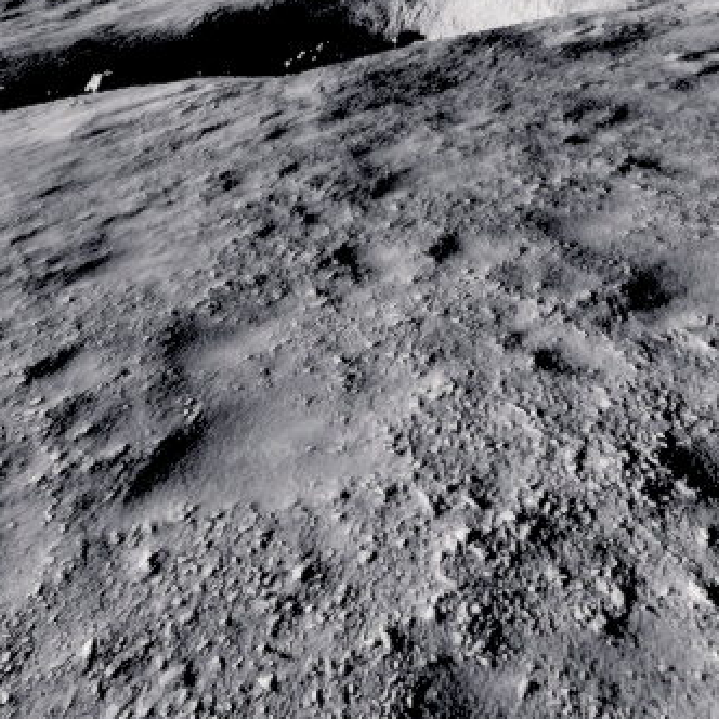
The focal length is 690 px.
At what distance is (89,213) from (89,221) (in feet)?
1.44

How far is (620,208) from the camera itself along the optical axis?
7.93m

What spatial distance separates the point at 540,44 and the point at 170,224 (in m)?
11.8

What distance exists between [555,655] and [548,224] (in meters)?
5.23

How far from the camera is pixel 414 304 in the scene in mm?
6493

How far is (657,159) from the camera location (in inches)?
358

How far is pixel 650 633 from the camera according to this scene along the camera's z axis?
3.54m

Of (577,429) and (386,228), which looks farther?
(386,228)

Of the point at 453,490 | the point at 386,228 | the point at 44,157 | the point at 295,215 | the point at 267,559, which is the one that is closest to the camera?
the point at 267,559

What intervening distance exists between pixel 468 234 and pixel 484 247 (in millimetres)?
381

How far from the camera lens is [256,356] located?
19.4 feet

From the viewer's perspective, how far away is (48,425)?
5.12 metres

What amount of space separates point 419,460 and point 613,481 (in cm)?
107

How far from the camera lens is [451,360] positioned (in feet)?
18.6

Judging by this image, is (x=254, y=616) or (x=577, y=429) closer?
(x=254, y=616)

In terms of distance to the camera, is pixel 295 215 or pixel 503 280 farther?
pixel 295 215

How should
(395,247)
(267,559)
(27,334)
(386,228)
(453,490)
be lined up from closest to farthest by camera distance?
(267,559), (453,490), (27,334), (395,247), (386,228)

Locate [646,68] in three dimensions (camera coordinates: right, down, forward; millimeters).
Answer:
(5250, -5462, 13193)

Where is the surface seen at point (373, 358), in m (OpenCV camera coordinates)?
(0.08, -0.04, 5.79)

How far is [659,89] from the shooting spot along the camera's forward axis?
1181cm

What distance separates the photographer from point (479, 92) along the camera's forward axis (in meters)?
13.3

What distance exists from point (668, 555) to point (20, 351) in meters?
5.19

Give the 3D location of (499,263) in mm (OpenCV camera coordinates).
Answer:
(1324, -988, 7061)
